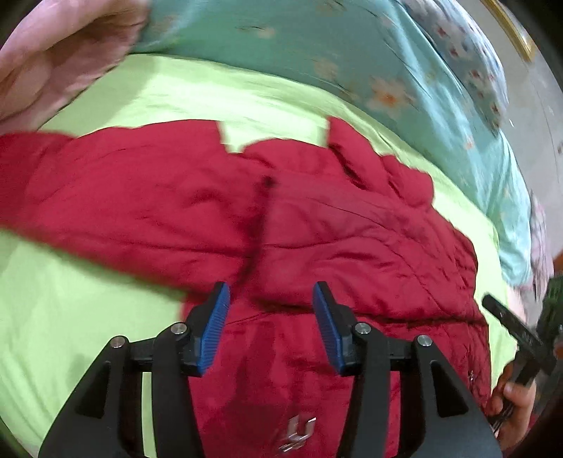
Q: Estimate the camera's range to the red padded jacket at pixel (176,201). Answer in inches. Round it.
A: Around 6 inches
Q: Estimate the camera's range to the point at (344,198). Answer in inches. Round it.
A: Around 8 inches
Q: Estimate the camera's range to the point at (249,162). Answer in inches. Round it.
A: Around 8 inches
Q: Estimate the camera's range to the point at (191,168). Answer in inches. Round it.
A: Around 6 inches
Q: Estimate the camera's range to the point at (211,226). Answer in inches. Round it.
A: Around 6 inches
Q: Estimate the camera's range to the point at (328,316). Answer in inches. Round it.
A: Around 3 inches
